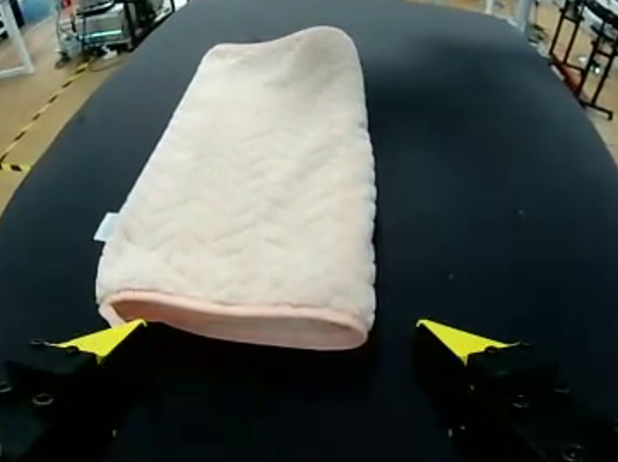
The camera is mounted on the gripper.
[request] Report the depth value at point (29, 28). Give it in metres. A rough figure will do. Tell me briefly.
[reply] Roughly 2.52 metres from the viewpoint.
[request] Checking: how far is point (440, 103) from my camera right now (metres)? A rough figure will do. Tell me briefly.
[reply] Depth: 0.37 metres.
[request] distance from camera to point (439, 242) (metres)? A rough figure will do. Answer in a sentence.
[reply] It's about 0.26 metres away.
